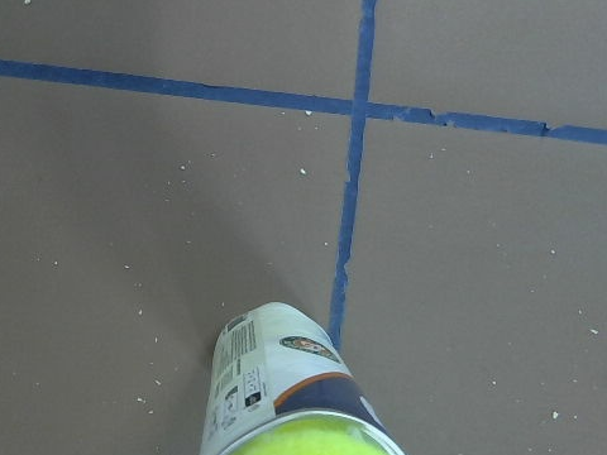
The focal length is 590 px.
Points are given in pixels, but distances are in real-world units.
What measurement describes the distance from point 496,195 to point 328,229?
0.12m

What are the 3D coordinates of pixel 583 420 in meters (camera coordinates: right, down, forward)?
(0.198, 0.136, 0.421)

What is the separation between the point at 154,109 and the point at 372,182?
14.9 cm

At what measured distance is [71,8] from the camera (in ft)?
1.19

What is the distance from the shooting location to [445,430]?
410 millimetres

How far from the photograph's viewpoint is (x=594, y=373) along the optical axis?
0.42 meters

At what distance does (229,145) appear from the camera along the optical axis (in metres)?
0.38

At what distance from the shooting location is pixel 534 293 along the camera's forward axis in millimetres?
410

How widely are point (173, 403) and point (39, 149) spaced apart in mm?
187

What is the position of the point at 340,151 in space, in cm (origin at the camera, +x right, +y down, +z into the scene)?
(2.4, -5.0, 38.8)

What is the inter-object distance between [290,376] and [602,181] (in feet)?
0.94

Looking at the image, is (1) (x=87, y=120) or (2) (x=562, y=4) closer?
(1) (x=87, y=120)

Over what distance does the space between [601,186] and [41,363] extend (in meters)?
0.39

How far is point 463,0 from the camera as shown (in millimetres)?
390

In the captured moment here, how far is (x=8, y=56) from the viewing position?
0.36 m

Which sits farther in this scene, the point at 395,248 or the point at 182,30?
the point at 395,248

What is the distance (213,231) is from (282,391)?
0.18 meters

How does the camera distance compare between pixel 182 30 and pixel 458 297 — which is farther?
pixel 458 297

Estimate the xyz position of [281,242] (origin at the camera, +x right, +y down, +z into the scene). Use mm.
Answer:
(-15, 10, 387)

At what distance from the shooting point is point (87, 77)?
1.202 feet

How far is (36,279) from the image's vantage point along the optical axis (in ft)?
1.22
